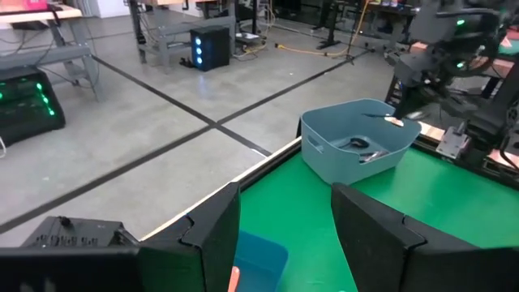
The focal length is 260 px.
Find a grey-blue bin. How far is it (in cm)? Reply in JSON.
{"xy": [336, 122], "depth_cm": 71.2}
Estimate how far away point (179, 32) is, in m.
3.094
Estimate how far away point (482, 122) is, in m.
0.626
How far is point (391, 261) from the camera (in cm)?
6.6
